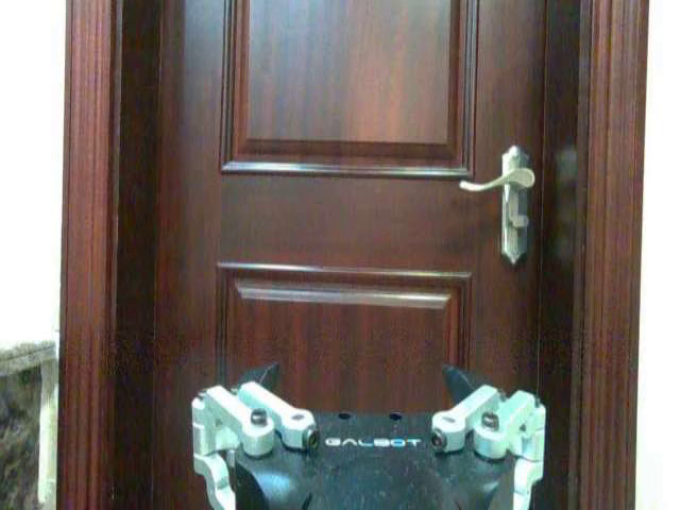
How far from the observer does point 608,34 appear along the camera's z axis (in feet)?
1.556

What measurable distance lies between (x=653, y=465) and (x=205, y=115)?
31.34 inches

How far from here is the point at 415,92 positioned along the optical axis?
595 mm

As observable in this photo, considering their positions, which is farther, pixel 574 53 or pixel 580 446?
pixel 574 53

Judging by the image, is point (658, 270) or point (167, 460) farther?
point (167, 460)

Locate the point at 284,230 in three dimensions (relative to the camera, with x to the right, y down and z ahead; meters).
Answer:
(-0.111, -0.037, 0.603)

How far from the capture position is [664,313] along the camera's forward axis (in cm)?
47.9

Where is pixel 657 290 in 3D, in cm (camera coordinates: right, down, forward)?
(42.7, 3.4, 48.0)

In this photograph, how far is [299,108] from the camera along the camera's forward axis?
1.984 feet

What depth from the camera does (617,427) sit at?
18.29 inches

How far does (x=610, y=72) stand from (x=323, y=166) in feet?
1.398

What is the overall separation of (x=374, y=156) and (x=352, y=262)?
14.3 centimetres

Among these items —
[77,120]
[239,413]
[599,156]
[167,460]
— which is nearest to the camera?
[239,413]

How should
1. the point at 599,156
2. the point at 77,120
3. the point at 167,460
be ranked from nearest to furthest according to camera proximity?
the point at 599,156 < the point at 77,120 < the point at 167,460

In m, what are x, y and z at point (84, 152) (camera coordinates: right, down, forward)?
(-0.393, -0.118, 0.509)

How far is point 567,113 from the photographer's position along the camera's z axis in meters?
0.521

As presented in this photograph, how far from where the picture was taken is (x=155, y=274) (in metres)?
0.602

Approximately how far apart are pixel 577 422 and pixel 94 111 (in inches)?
30.62

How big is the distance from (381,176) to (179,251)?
371 millimetres

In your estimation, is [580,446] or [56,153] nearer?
[580,446]

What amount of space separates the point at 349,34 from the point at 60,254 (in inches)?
20.84

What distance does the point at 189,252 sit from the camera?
608 millimetres

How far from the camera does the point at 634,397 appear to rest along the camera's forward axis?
461mm
